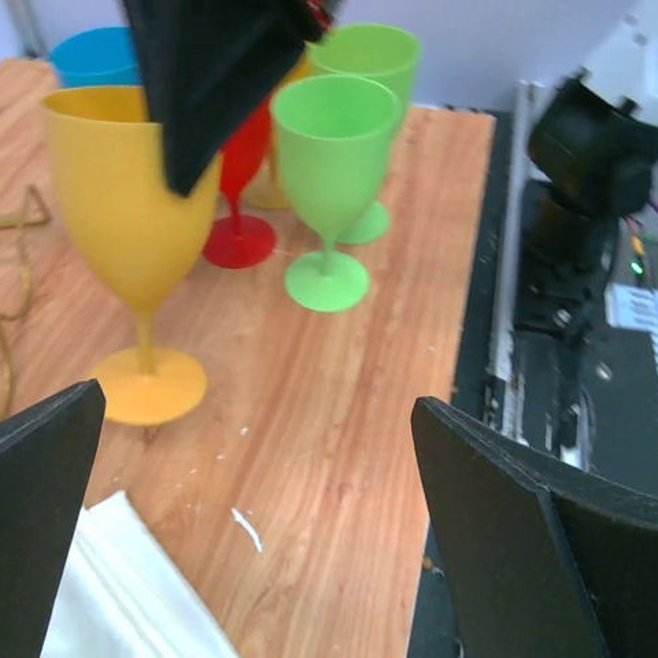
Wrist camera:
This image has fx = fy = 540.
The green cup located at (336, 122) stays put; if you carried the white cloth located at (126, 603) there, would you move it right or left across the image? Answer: Right.
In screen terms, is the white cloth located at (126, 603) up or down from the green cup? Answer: Down.
